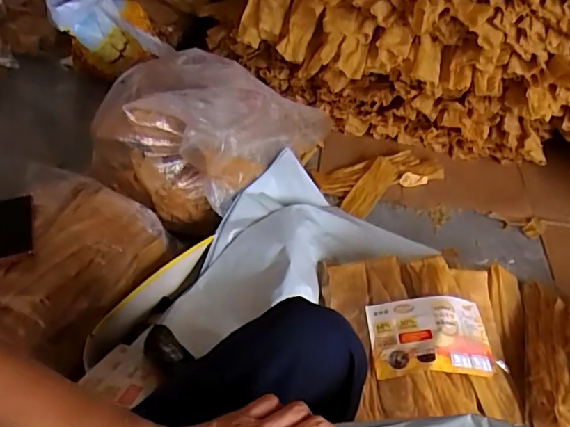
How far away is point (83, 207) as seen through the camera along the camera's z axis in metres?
0.84

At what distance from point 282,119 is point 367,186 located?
30.3cm

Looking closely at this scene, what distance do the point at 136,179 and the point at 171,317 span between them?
0.908 ft

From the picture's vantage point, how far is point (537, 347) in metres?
0.83

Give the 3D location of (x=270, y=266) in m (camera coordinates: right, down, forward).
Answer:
(-0.026, 0.095, 0.885)

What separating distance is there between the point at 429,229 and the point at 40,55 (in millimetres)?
1235

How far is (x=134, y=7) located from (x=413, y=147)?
0.88 meters

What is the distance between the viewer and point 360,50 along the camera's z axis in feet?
3.63

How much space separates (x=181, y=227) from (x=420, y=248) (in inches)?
20.09

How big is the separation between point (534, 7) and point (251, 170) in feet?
2.19

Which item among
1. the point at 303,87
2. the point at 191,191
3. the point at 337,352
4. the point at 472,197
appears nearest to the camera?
the point at 337,352

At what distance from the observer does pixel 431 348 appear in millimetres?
771

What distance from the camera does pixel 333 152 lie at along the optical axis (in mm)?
1385

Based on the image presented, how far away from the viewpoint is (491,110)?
1.23 metres

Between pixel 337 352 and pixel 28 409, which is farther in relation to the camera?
pixel 337 352

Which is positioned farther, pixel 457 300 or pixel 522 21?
pixel 522 21

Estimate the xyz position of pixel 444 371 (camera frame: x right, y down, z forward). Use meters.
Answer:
(0.247, 0.246, 0.751)

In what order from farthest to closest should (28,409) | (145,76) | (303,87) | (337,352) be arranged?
1. (303,87)
2. (145,76)
3. (337,352)
4. (28,409)

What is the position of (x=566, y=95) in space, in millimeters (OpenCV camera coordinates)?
(623, -261, 1059)

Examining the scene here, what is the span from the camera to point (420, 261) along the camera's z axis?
917 millimetres

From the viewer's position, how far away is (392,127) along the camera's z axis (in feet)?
4.33

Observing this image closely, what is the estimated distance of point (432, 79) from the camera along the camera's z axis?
1118mm

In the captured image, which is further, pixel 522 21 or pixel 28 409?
pixel 522 21
